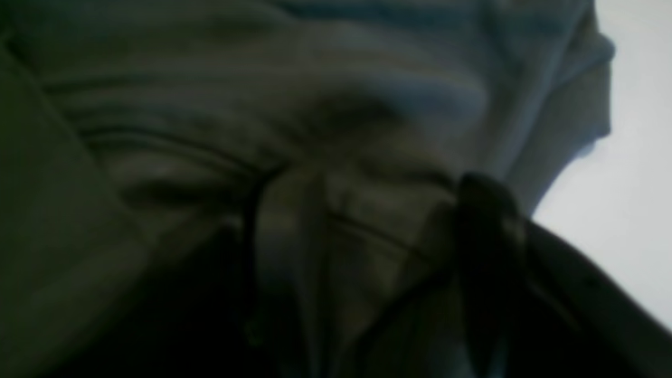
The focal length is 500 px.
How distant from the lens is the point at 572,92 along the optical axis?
0.12m

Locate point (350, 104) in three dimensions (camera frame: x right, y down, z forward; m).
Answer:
(0.004, -0.019, 0.116)

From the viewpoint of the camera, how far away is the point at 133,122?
0.376ft

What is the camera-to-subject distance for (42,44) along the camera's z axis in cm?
12.3

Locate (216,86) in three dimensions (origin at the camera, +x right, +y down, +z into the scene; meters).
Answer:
(-0.026, -0.022, 0.116)

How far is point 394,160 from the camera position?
0.11 meters

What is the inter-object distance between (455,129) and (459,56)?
0.78 inches

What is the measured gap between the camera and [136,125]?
0.12 metres

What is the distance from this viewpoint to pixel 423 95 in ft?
0.38

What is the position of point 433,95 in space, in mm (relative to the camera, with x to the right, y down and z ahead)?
(23, -21, 117)

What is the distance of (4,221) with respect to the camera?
11.0 cm

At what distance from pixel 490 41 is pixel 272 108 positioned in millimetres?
56

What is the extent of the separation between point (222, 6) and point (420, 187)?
63 mm

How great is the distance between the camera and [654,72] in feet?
0.54

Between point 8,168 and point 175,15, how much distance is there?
0.05m

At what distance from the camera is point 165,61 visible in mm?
119

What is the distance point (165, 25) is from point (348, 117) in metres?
0.05

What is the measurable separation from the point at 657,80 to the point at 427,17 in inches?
3.78
